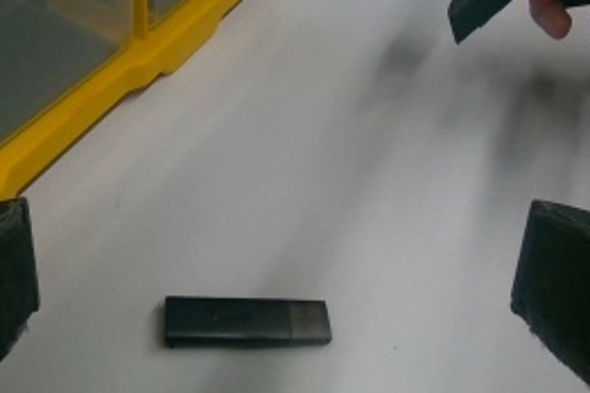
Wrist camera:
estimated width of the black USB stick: 0.7 inches
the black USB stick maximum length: 2.4 inches
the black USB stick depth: 7.0 inches
